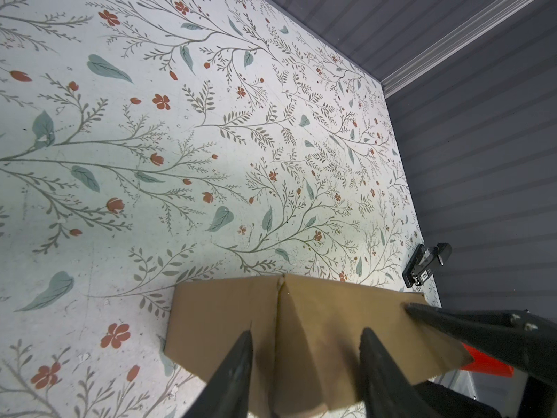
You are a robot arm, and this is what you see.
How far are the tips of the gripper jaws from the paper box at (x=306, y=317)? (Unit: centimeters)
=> Approximately 1.4 centimeters
